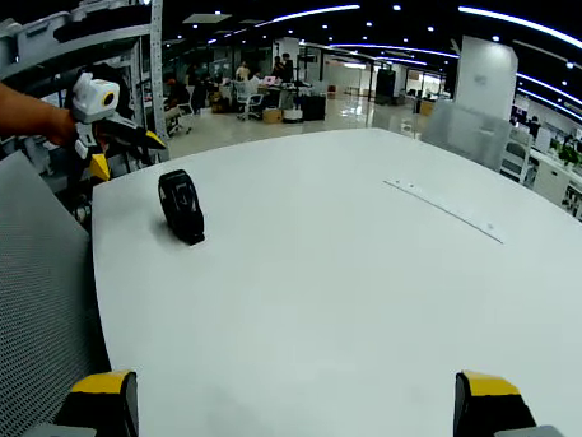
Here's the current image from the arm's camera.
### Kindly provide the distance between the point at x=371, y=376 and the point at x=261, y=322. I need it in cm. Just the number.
11.6

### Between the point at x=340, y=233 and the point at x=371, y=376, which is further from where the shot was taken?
point at x=340, y=233

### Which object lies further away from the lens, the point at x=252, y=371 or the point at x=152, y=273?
point at x=152, y=273

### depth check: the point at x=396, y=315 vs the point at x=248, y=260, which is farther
point at x=248, y=260

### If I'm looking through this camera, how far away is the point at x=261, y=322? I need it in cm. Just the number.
24.7

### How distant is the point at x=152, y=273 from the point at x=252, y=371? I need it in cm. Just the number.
18.5

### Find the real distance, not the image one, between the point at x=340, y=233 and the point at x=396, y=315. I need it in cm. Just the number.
15.9

